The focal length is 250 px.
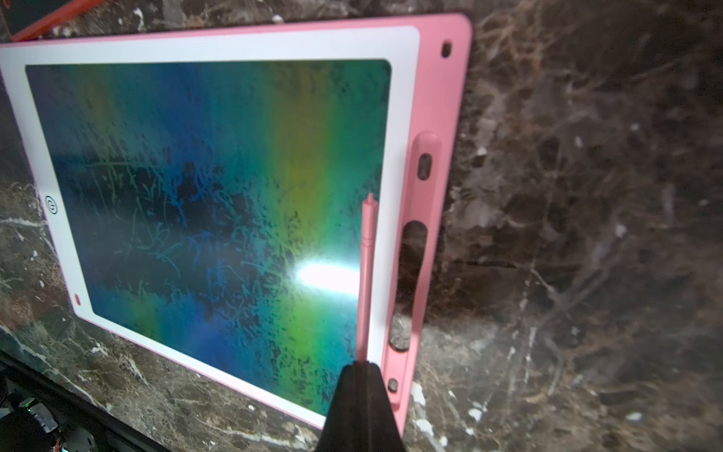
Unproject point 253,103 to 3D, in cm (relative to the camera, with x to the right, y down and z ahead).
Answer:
(-4.5, -5.1, 10.9)

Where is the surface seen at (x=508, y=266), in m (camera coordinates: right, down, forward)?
(0.057, 0.013, 0.096)

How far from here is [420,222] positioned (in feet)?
0.33

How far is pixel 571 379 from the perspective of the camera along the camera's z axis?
0.10 m

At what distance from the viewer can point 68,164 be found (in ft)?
0.54

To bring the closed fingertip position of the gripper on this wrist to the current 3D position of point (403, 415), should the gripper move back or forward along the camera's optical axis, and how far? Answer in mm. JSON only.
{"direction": "forward", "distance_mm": 34}

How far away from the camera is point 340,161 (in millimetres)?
103

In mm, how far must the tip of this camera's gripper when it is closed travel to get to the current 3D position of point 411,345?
30

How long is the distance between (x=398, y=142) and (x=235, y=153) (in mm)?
76

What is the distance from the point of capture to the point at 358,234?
0.357 feet

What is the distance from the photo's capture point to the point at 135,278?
17.1cm

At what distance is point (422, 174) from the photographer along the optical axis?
0.10m

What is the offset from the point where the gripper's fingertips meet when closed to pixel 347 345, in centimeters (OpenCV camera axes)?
(-0.6, 0.3, 3.2)

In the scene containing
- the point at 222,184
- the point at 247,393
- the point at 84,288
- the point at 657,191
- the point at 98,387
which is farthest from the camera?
the point at 98,387

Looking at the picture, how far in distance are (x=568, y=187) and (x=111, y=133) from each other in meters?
0.22

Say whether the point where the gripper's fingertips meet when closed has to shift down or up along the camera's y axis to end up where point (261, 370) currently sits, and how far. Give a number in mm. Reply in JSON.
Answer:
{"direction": "down", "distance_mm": 28}

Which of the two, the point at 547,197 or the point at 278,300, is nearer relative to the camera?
the point at 547,197

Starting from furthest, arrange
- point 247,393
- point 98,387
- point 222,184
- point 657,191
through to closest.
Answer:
point 98,387 > point 247,393 > point 222,184 > point 657,191

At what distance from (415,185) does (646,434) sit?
0.12 meters

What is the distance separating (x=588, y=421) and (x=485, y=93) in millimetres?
126

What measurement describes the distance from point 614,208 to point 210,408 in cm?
26.0

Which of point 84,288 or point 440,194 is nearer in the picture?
point 440,194

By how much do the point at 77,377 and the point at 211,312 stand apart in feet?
0.78

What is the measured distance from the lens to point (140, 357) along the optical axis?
204 millimetres

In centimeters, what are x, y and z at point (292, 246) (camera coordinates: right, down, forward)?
(-3.1, 0.7, 12.1)

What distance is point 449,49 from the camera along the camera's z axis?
0.274 ft

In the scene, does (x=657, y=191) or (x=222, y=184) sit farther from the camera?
(x=222, y=184)
